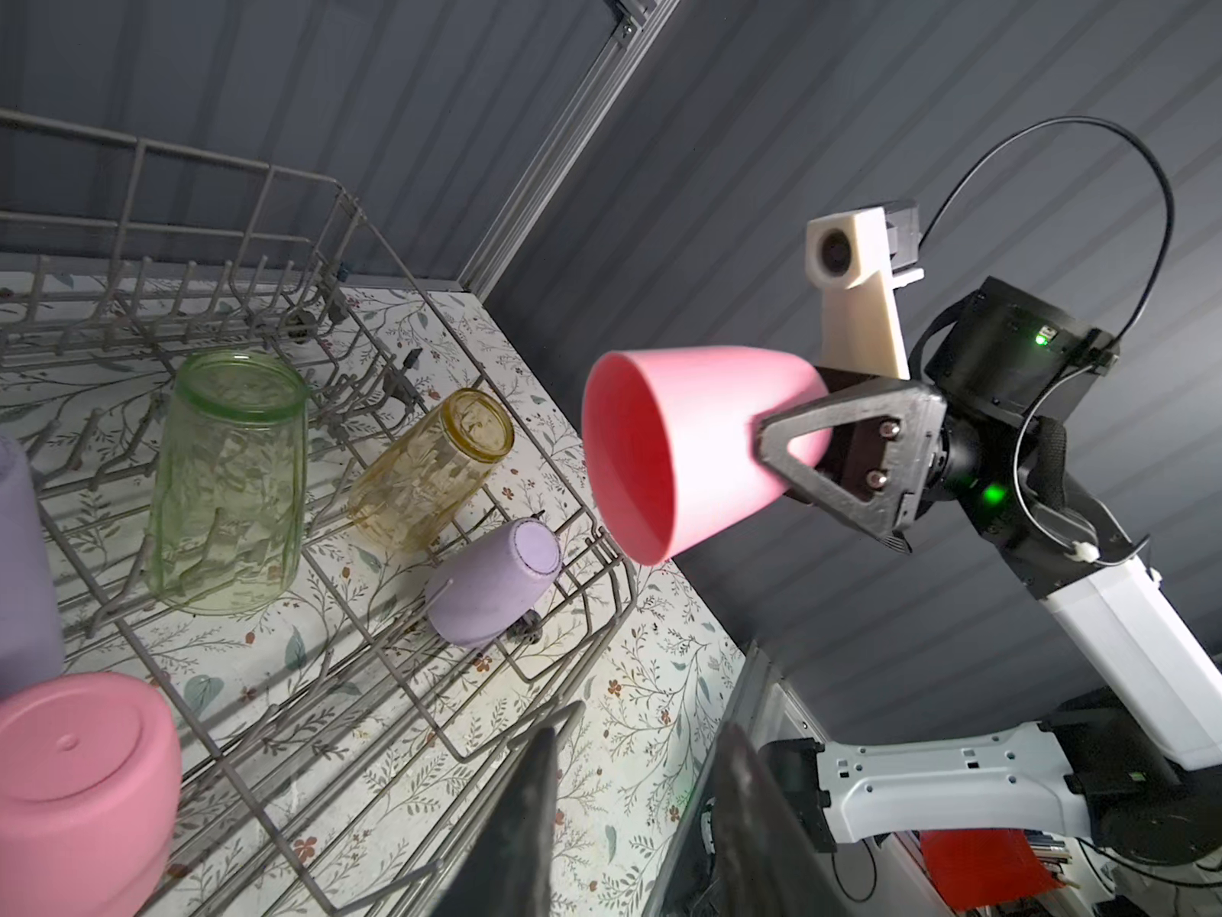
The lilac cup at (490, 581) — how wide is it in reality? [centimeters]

The lilac cup at (490, 581): about 6.7 centimeters.

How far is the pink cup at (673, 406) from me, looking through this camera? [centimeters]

Its depth is about 19.1 centimeters.

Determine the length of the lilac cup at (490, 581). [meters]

Around 0.119 meters, longest side.

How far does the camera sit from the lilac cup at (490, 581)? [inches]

Maybe 15.5 inches.

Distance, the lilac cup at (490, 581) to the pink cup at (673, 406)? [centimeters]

26.1 centimeters

